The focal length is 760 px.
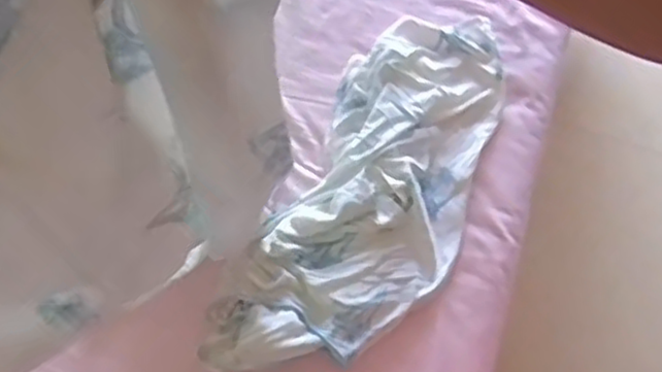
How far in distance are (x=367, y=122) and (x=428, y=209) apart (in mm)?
138

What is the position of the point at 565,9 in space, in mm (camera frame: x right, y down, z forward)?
(103, -77, 332)

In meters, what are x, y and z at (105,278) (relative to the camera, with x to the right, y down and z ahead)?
(-0.153, 0.063, 0.524)

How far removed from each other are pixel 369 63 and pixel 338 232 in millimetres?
245

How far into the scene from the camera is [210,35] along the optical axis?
0.413 meters

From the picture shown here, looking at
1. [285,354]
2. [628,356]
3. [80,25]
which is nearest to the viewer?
[80,25]

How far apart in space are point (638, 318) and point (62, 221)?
51.81 inches

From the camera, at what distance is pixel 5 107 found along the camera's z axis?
0.337m

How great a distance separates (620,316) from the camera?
148.8cm

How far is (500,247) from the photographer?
0.960 metres

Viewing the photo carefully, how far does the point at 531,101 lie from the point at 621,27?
0.725m

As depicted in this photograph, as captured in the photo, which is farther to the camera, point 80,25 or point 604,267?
point 604,267

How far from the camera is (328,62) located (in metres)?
1.075

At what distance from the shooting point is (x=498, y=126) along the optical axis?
3.323 feet

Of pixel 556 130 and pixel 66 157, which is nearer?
pixel 66 157

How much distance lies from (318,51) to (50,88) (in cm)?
73.9

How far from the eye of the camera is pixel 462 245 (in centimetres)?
95.7

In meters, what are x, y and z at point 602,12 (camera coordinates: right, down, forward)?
(0.118, -0.075, 0.328)

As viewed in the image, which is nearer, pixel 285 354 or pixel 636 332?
pixel 285 354

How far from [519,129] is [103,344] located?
59.4 centimetres

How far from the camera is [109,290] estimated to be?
533 millimetres

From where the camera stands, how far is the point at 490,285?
946 millimetres

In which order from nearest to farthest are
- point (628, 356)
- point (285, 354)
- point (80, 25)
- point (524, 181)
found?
point (80, 25)
point (285, 354)
point (524, 181)
point (628, 356)
